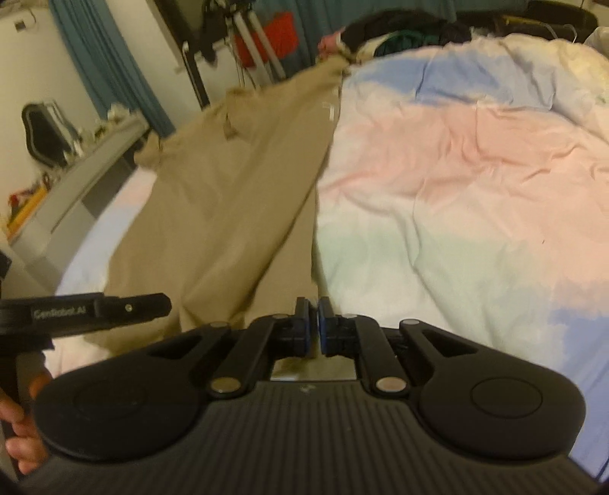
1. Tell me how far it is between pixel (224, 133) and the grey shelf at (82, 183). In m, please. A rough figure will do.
1.12 m
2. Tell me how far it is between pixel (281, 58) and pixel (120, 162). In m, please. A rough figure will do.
1.41 m
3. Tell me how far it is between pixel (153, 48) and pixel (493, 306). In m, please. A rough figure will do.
2.16 m
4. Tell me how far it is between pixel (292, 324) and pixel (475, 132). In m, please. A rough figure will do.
0.33 m
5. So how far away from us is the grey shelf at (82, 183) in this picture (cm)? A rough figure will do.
107 cm
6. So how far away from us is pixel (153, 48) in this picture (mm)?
1389 mm
